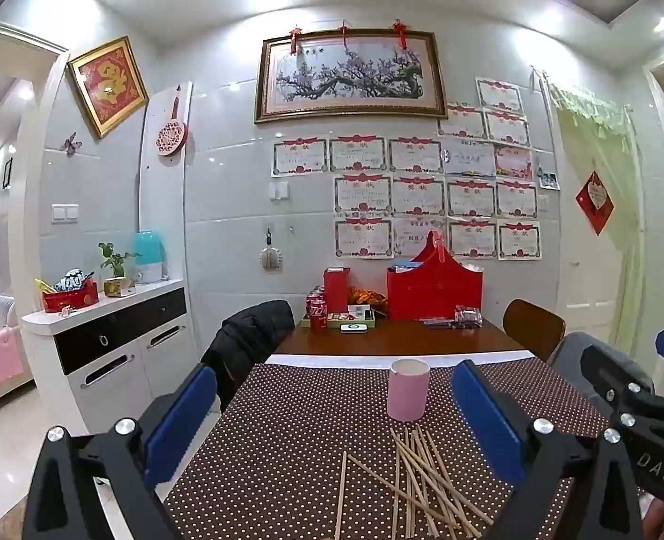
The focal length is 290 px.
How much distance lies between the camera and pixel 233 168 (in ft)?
4.610

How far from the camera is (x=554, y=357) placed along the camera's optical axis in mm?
664

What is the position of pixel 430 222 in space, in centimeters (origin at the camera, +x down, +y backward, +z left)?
(-22.8, -128.3, -46.3)

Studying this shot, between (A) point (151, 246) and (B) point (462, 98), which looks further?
(A) point (151, 246)

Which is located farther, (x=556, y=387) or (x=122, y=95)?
(x=122, y=95)

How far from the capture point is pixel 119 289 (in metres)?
1.045

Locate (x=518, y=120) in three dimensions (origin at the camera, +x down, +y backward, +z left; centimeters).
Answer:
(-83.2, -117.3, -101.3)

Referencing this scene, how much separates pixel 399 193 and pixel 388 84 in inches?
23.40

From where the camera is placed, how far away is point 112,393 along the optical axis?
85.9 centimetres

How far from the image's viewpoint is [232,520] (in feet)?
0.854

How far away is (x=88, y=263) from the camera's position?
100.7 cm

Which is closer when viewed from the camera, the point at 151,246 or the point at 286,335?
the point at 286,335

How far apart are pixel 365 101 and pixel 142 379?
1.715 m

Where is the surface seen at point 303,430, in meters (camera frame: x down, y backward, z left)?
(0.307, -0.489, 0.055)

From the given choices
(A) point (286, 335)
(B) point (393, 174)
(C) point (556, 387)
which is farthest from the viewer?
(B) point (393, 174)

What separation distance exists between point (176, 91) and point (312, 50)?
2.956ft

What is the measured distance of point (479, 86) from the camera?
3.858 ft

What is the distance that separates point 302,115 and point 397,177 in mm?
572

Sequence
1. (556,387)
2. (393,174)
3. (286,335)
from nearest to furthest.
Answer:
(556,387) → (286,335) → (393,174)

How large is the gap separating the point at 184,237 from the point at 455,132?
1.553 meters

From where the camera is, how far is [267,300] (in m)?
1.453

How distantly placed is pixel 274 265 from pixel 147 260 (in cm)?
74.1

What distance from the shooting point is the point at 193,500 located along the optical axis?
0.281m
